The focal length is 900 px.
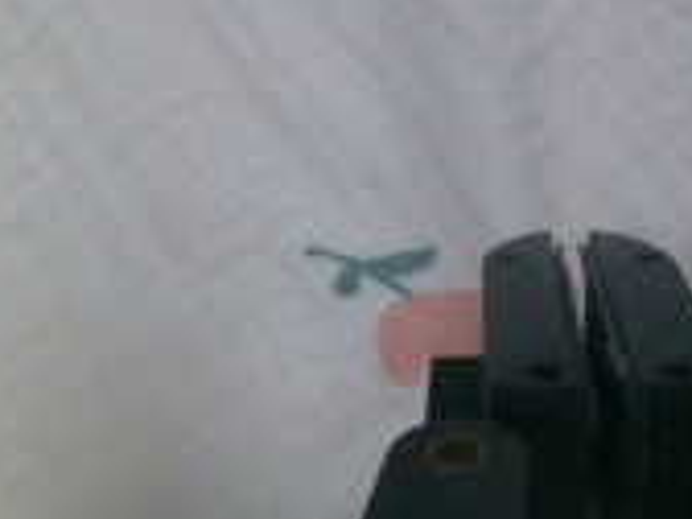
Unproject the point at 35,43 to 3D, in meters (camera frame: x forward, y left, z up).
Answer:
(0.171, 0.055, 0.039)

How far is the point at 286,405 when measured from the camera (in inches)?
4.39

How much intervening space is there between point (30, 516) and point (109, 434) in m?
0.01

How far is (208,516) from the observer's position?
0.11m

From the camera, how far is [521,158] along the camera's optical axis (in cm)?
12.4

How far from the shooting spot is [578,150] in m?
0.12

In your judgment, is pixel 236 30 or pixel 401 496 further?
pixel 236 30

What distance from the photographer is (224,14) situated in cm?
15.9

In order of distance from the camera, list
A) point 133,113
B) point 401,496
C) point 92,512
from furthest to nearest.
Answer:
1. point 133,113
2. point 92,512
3. point 401,496

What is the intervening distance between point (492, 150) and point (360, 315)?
31mm

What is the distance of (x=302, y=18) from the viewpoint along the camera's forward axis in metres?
0.15

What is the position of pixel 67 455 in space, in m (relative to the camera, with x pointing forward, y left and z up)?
(0.115, 0.033, -0.024)

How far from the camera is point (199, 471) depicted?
11.0cm

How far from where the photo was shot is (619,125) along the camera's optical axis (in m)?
0.12

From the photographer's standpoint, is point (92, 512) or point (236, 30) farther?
point (236, 30)

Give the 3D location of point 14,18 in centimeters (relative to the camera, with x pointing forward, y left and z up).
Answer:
(17.6, 6.0, 4.4)

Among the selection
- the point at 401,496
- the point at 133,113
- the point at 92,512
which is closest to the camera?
the point at 401,496

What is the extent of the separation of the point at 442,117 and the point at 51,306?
0.06 metres

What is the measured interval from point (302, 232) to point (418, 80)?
31 millimetres

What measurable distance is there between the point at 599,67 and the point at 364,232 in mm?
42

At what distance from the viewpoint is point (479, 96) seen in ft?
0.43

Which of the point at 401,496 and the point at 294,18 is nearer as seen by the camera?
the point at 401,496
